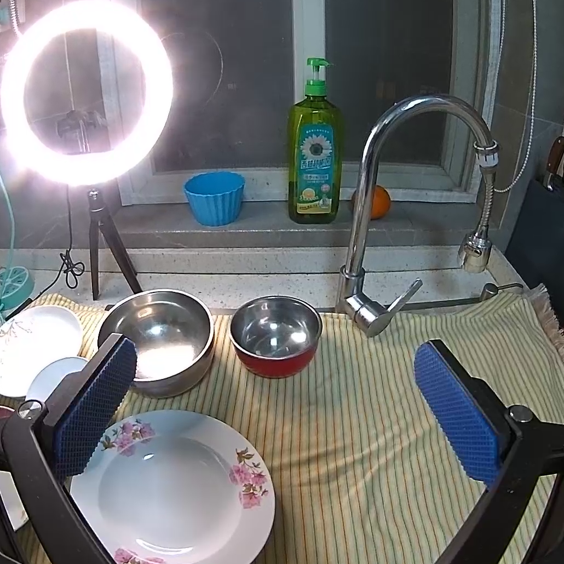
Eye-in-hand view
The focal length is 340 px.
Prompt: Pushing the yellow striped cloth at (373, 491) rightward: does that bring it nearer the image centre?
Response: no

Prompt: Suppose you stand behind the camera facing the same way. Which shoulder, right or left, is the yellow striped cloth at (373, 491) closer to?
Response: right

